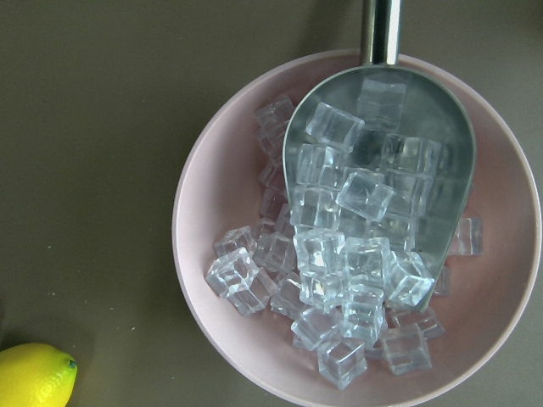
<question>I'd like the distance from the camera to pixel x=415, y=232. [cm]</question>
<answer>It's roughly 22.5 cm from the lens.</answer>
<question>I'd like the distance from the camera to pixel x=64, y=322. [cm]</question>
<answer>It's roughly 33.3 cm from the lens.</answer>
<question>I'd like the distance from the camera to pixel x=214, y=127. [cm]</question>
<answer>It's roughly 22.0 cm from the lens.</answer>
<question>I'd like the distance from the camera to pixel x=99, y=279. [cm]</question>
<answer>It's roughly 33.0 cm from the lens.</answer>
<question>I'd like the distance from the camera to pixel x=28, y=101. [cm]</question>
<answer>It's roughly 32.9 cm from the lens.</answer>
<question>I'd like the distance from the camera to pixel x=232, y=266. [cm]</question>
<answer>It's roughly 24.5 cm from the lens.</answer>
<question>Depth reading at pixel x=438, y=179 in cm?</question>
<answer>Roughly 22.1 cm.</answer>
